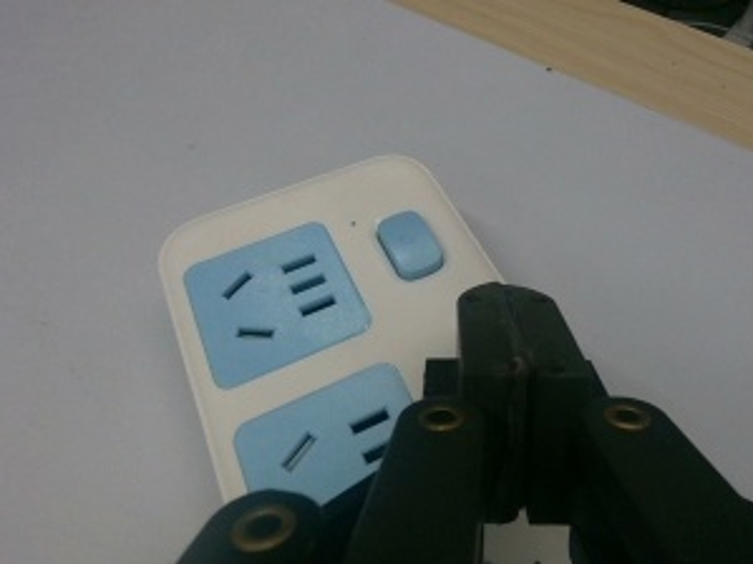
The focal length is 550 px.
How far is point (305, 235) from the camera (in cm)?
13.0
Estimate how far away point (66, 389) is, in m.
0.139
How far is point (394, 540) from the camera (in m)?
0.054
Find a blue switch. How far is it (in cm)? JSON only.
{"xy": [406, 237], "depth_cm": 12.7}
